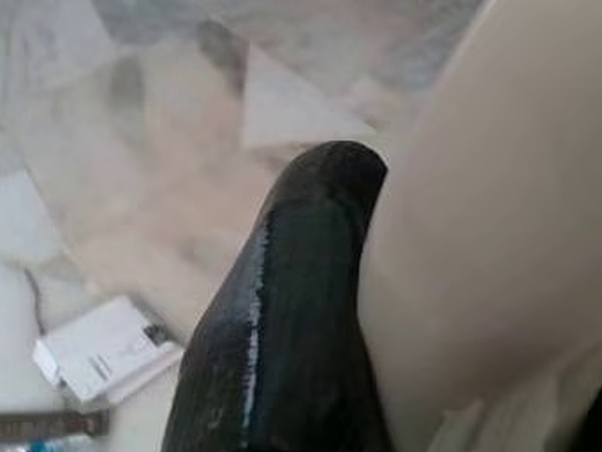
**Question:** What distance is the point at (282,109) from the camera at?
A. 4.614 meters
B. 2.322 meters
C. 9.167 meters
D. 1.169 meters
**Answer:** D. 1.169 meters

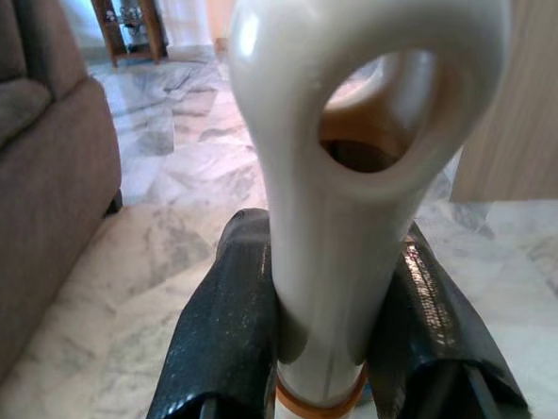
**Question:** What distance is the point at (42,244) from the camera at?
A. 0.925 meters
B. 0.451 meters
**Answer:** A. 0.925 meters

